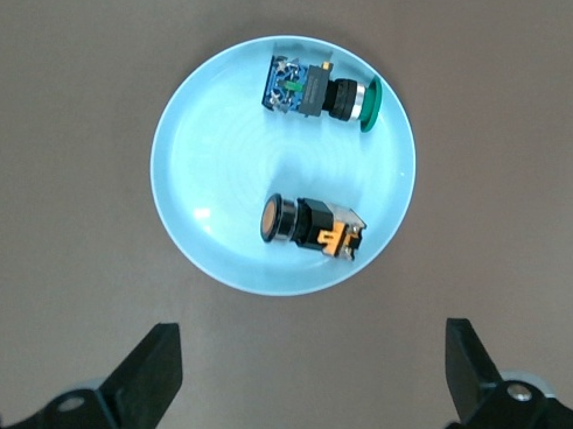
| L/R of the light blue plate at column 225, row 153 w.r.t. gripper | Left |
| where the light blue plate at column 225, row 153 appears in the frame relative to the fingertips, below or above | Above |
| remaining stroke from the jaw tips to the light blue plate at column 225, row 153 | 162 mm |
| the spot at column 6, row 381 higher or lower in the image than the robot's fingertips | Lower |
